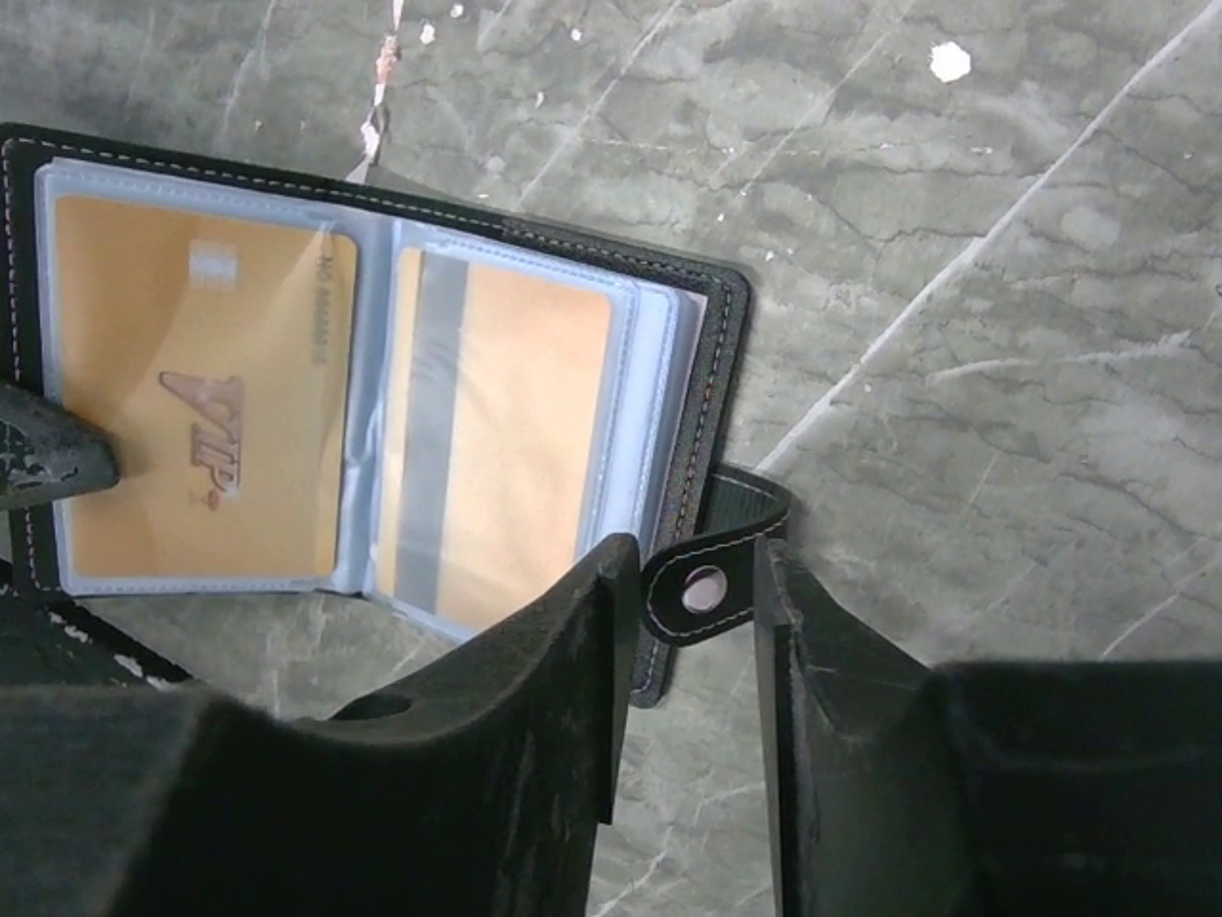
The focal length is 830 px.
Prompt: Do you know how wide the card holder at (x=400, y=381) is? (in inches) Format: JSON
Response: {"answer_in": 3.9}

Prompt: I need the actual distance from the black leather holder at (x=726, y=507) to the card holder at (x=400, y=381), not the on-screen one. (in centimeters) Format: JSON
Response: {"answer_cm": 8.1}

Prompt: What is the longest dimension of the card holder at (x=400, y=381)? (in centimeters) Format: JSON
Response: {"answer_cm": 14.7}

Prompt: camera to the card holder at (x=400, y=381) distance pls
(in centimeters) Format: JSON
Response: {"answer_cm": 19.0}

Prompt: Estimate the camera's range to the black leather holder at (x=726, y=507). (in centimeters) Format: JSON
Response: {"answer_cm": 18.1}

